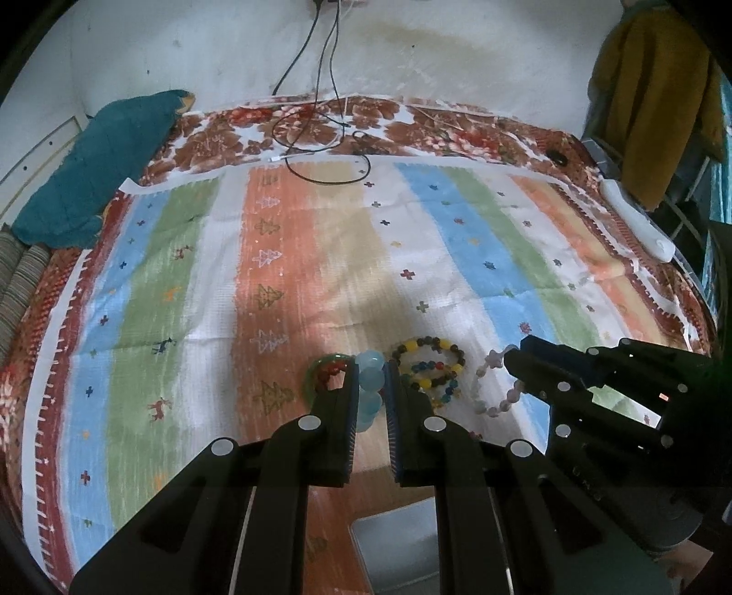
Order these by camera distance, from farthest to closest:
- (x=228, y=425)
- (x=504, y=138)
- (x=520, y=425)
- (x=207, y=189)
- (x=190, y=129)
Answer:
1. (x=504, y=138)
2. (x=190, y=129)
3. (x=207, y=189)
4. (x=520, y=425)
5. (x=228, y=425)

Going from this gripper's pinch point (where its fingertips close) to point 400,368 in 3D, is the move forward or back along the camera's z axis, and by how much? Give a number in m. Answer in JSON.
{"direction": "forward", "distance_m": 0.170}

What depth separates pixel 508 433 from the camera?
0.259 meters

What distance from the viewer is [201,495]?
0.148ft

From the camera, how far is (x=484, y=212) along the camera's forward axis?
516 mm

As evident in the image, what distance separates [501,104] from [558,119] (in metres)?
0.334

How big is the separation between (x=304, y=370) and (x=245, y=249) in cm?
20.6

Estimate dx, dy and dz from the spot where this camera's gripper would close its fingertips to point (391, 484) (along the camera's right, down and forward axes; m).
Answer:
(0.019, 0.135, 0.093)

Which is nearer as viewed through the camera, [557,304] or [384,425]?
[384,425]

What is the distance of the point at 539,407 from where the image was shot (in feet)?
0.915

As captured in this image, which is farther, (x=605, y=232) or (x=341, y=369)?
(x=605, y=232)

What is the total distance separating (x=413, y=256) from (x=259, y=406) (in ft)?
0.945

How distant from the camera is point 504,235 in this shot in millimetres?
476

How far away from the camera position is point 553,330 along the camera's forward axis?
0.355m

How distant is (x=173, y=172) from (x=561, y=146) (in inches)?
50.66

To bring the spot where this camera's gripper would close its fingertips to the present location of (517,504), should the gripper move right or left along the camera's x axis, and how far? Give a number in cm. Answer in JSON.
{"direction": "right", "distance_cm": 3.3}

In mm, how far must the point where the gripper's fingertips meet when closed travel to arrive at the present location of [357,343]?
184

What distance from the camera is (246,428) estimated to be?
232 millimetres

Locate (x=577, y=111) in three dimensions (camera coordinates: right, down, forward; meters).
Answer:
(0.935, -0.864, 0.790)

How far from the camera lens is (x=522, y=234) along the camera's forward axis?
0.493 m

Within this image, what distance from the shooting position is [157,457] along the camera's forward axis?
0.191 metres

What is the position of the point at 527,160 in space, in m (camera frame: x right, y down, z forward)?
(0.520, -0.470, 0.745)

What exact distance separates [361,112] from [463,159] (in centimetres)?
33.0

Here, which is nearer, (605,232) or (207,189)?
(207,189)

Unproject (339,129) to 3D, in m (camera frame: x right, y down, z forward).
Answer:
(-0.084, -0.461, 0.648)

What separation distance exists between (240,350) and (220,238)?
7.95 inches

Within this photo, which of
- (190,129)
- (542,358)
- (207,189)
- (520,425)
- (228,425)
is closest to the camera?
(542,358)
